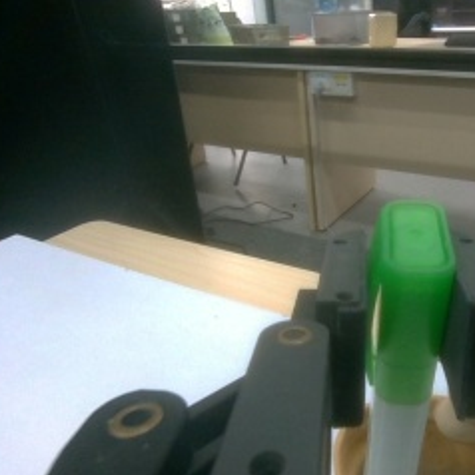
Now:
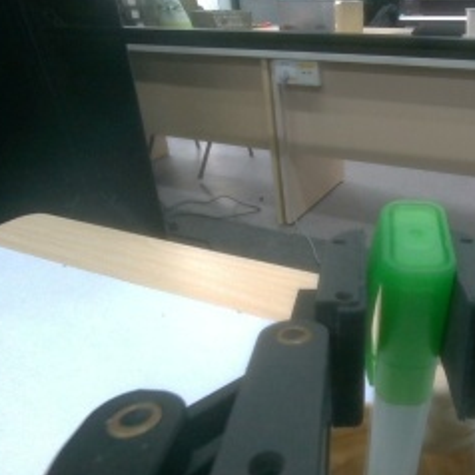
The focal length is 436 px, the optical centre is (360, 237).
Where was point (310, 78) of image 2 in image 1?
[344, 89]
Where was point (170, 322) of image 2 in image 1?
[221, 323]
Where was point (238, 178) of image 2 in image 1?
[272, 185]
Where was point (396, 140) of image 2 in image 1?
[427, 149]
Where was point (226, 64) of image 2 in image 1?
[263, 76]
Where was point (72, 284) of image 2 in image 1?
[134, 286]
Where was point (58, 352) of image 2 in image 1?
[125, 346]
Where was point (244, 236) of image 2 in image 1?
[277, 241]
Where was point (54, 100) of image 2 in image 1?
[106, 113]
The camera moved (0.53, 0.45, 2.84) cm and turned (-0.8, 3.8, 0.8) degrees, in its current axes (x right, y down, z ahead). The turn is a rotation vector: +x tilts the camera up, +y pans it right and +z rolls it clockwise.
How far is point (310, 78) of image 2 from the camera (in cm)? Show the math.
Match in image 1: (344, 89)
Lens distortion: small
Corrected for the turn = (344, 89) rotated by (0.8, -3.8, -0.8) degrees = (313, 82)
Disparity in y = 82 − 78 = 4 px, too small to triangulate
Estimated depth ≈ 149.0 cm
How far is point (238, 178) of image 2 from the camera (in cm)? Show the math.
Match in image 1: (272, 185)
Lens distortion: small
Corrected for the turn = (272, 185) rotated by (0.8, -3.8, -0.8) degrees = (240, 179)
Disparity in x = 240 − 238 = 2 px, too small to triangulate
Estimated depth ≈ 230.3 cm
